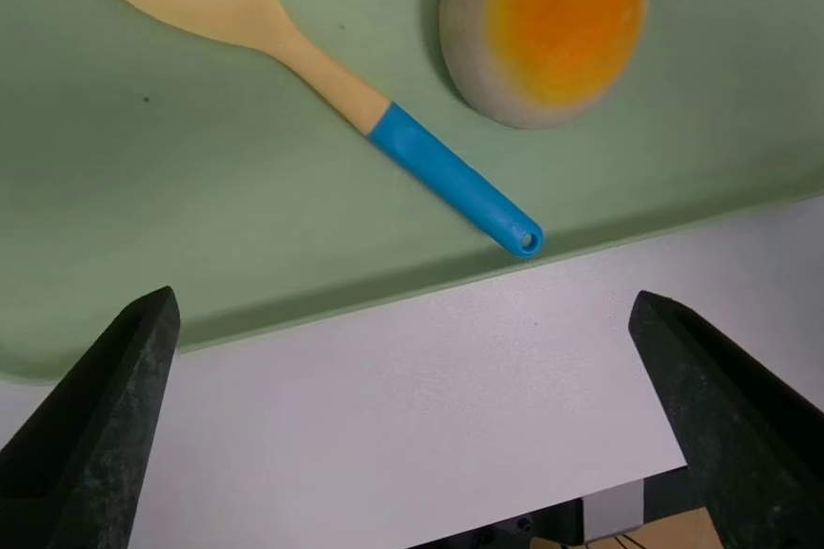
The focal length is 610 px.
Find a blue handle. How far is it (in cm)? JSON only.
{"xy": [400, 135], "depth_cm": 20.5}
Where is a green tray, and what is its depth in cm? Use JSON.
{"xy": [94, 160], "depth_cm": 20.4}
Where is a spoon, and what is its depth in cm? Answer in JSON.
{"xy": [236, 17], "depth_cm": 19.0}
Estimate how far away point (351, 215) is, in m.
0.228
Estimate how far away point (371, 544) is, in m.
0.298
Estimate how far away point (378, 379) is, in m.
0.261
